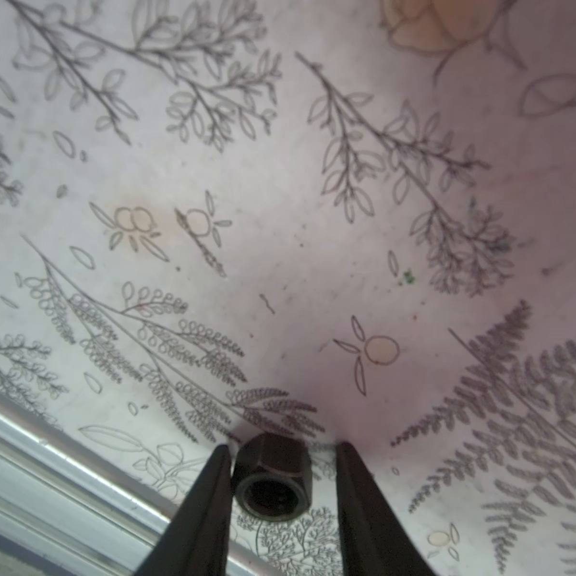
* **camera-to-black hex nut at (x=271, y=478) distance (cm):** 8.9
